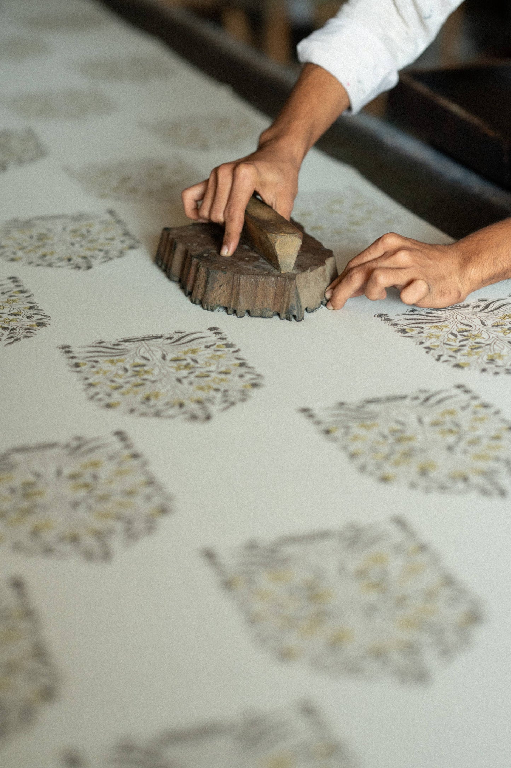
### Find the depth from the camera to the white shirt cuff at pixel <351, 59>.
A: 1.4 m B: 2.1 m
A

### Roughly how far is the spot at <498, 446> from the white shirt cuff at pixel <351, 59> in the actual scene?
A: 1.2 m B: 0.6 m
B

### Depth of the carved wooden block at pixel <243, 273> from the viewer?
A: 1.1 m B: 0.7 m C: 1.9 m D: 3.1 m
A

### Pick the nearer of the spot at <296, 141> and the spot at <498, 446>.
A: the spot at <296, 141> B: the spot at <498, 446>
B

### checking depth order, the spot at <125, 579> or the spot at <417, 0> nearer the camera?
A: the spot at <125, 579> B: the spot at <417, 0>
A

